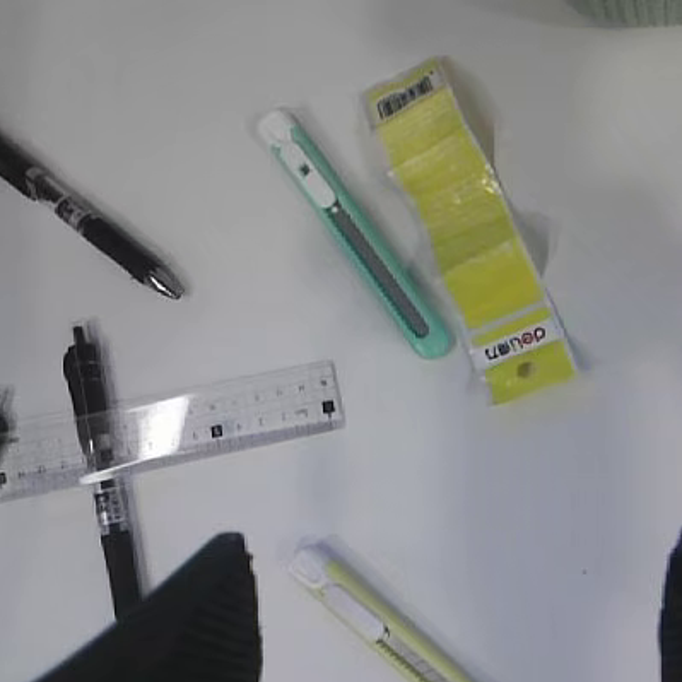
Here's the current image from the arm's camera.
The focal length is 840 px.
Can you confirm the black pen lies to the right of the end effector? Yes or no?
No
If the end effector should aim straight at the yellow knife at (424, 664), what in-plane move is needed? (in millimeters) Leave out the unit. Positive means right and down.
-9, 166
Lateral offset, tool tip to the teal knife at (352, 231)? (in millimeters) Leave out the unit. Positive means right.
-37
How far is the waste paper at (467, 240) laterally from where the fingertips are? (in millimeters) Leave out the unit. Count right as positive.
10
